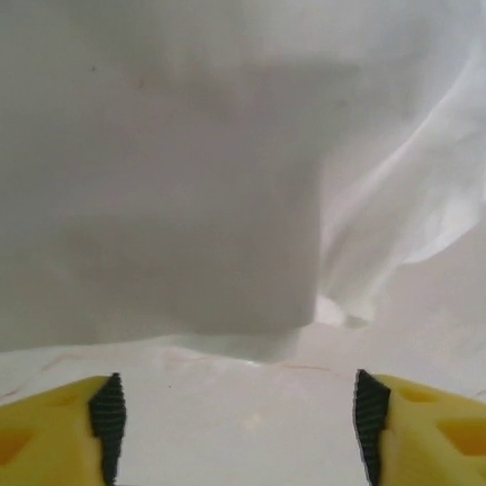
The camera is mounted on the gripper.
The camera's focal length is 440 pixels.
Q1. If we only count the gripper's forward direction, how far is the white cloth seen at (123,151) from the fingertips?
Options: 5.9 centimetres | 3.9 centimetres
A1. 3.9 centimetres

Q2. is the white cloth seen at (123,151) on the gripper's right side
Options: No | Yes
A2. No

